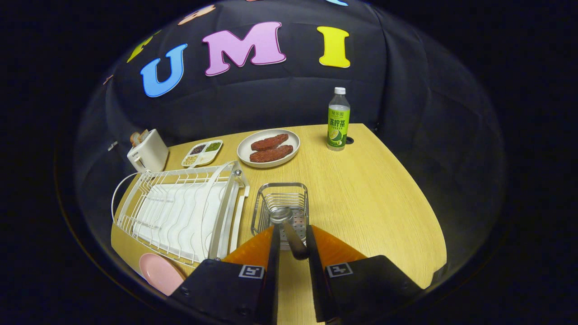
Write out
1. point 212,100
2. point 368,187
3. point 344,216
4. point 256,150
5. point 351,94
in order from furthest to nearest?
point 351,94 → point 212,100 → point 256,150 → point 368,187 → point 344,216

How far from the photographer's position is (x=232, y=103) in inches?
22.03

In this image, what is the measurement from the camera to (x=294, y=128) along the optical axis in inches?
22.55

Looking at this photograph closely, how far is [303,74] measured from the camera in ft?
1.666

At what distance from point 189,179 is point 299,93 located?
1.879 feet

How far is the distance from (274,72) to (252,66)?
0.333 ft

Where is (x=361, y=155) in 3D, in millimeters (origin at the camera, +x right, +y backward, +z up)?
(207, -410, 46)

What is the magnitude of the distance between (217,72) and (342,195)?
0.692 m

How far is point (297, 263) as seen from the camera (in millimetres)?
199

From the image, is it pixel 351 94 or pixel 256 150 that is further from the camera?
pixel 351 94

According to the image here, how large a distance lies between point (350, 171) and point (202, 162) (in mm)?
452

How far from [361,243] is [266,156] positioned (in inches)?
13.52

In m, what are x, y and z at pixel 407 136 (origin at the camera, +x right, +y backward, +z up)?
(0.607, -0.591, 0.196)

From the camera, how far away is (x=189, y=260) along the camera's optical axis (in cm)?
17.6

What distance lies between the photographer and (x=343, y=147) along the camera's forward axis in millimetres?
429

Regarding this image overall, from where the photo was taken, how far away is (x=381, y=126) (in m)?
0.746

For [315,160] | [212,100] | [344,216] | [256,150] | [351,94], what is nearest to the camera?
[344,216]

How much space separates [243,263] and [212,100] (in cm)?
70.2

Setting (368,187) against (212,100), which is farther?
(212,100)

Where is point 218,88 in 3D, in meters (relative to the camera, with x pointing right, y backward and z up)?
(-0.320, -0.494, 0.397)

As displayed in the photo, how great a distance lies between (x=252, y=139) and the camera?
1.653 feet

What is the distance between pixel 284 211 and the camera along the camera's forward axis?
24.7 centimetres

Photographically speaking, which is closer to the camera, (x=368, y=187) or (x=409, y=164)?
(x=368, y=187)
